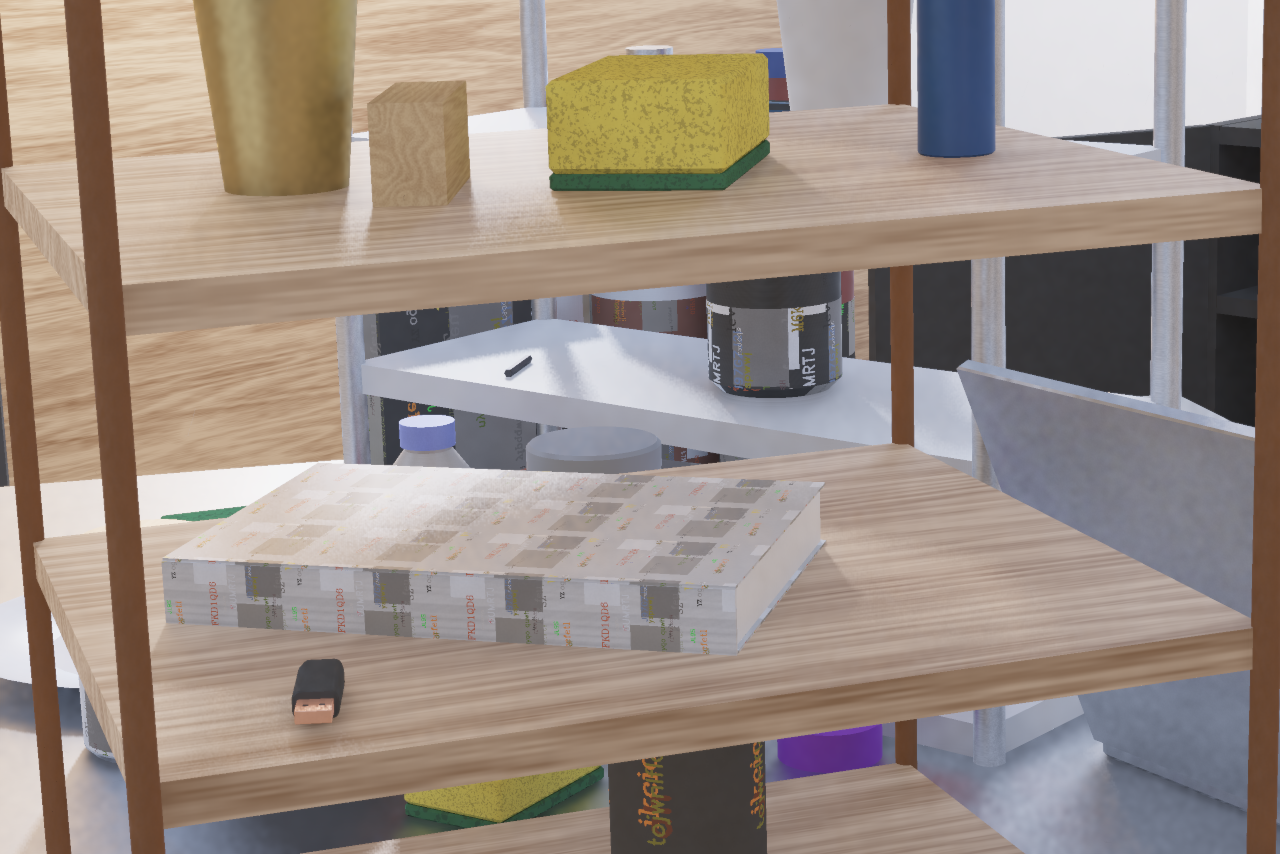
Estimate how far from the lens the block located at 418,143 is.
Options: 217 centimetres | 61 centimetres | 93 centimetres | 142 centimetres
93 centimetres
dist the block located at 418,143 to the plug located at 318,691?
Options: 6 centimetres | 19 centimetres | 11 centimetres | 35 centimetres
19 centimetres
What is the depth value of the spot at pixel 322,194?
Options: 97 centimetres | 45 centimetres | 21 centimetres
97 centimetres
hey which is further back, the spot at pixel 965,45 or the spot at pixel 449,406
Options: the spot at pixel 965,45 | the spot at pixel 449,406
the spot at pixel 449,406
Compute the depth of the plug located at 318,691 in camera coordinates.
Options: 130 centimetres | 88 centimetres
88 centimetres
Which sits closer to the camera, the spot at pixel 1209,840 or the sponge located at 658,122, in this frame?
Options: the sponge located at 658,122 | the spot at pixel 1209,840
the sponge located at 658,122
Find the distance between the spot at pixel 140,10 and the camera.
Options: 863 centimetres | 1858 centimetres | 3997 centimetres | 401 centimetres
401 centimetres
